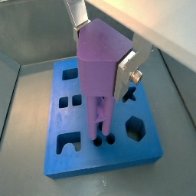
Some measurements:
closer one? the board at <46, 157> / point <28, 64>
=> board at <46, 157>
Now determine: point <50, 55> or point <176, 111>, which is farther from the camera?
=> point <50, 55>
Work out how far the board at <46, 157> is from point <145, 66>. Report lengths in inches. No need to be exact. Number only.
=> 14
